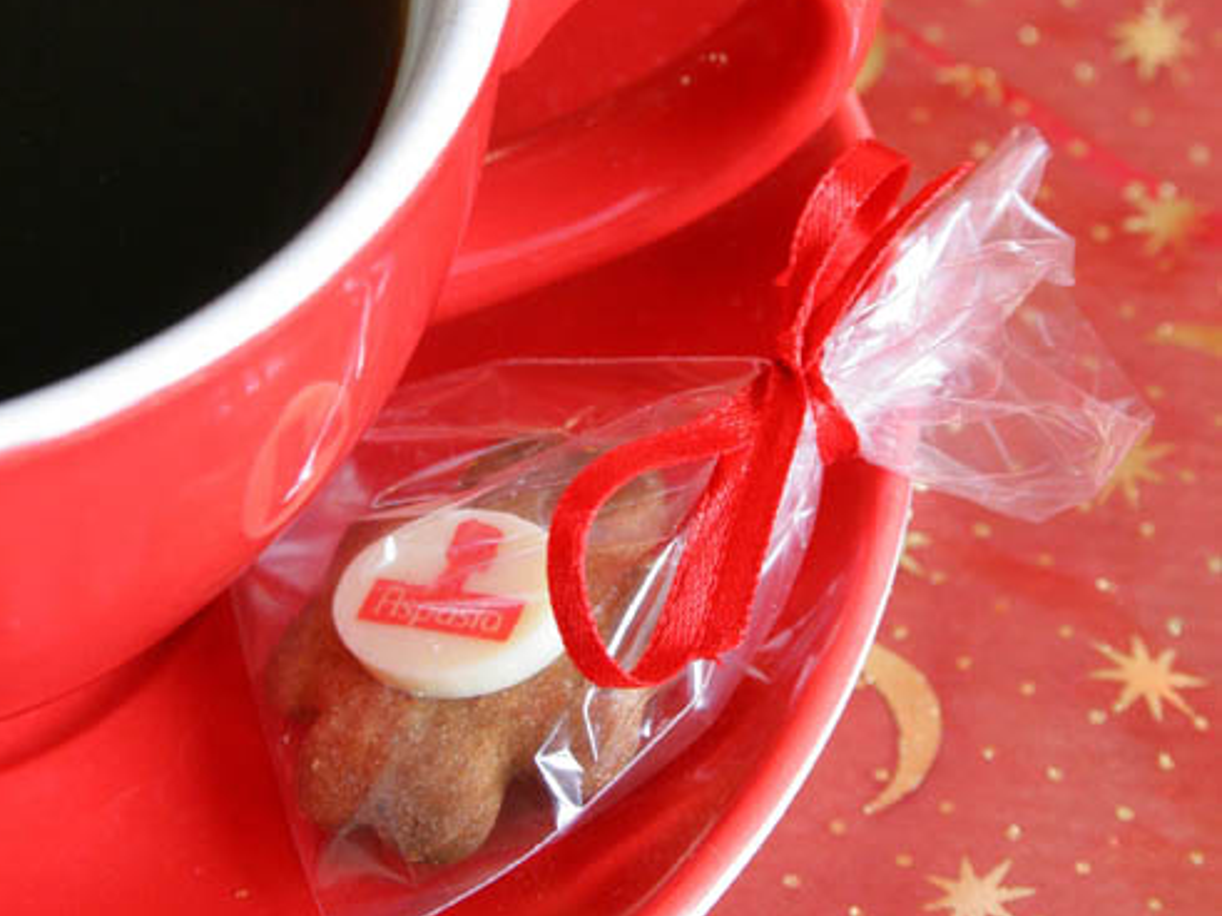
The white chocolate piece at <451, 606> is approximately 0.8 inches in width.
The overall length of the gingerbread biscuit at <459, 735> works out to 1.6 inches.
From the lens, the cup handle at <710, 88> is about 13.4 inches away.
